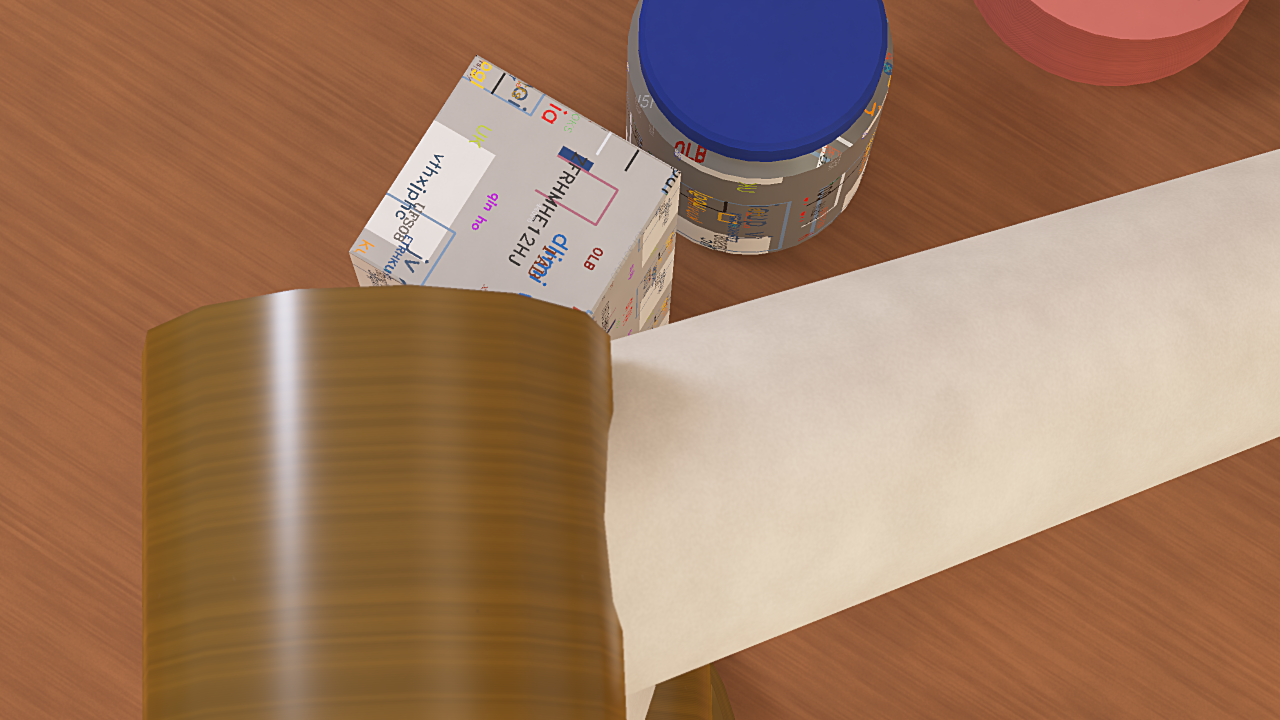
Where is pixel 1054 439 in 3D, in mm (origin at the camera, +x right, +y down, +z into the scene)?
(96, 18, 654)

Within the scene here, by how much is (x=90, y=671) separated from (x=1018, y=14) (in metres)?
0.389

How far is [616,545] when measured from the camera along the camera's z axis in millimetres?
567

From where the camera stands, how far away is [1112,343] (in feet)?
2.196

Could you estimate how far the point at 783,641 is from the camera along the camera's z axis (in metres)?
0.957

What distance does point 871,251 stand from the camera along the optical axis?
3.247 feet

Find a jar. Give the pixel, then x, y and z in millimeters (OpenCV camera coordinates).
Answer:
[758, 111], at (37, -78, 881)

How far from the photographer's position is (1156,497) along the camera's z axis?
0.970m

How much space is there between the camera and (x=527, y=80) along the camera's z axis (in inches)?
39.50

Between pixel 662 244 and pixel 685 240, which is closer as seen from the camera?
pixel 662 244

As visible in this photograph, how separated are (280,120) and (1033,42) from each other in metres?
0.267

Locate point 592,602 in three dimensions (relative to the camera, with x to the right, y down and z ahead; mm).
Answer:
(-9, 47, 551)

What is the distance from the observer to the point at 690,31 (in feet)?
2.909

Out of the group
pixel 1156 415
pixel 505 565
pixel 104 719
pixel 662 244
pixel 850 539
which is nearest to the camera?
pixel 505 565

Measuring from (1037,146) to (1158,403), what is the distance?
0.332 meters

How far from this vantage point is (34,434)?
3.186ft

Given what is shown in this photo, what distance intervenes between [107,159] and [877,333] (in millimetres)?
440

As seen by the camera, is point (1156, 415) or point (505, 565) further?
point (1156, 415)
